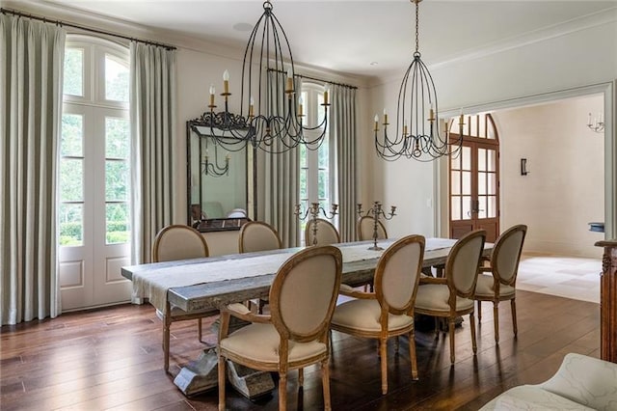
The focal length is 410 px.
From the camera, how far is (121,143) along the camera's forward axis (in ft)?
15.0

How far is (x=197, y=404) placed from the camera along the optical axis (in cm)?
237

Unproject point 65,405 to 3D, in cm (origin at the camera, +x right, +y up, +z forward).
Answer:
(-141, -115, 234)

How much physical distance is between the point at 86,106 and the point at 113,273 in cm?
183

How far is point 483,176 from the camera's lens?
7.32 metres

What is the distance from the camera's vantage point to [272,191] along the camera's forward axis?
5.55 meters

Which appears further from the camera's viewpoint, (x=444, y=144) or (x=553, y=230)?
(x=553, y=230)

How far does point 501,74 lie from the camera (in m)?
5.10

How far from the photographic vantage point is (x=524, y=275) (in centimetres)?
630

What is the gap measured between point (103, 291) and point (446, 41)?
4.97m

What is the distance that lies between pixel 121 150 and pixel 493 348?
4199 mm

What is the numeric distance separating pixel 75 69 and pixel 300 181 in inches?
120

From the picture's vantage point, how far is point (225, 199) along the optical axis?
5164 millimetres

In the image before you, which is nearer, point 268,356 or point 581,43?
point 268,356

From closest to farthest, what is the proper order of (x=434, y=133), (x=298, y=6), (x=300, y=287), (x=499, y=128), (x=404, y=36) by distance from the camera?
(x=300, y=287) → (x=298, y=6) → (x=404, y=36) → (x=434, y=133) → (x=499, y=128)

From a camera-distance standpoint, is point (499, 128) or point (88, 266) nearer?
point (88, 266)

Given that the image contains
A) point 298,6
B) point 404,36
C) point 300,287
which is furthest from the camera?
point 404,36

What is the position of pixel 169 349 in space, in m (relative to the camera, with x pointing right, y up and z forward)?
(-1.01, -1.05, 2.95)

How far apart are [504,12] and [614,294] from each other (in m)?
3.22

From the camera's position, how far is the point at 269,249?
3865mm

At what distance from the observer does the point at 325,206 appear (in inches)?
251

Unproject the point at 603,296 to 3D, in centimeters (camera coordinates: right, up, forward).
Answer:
(157, -49, 217)

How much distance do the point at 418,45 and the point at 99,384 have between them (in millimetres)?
4865
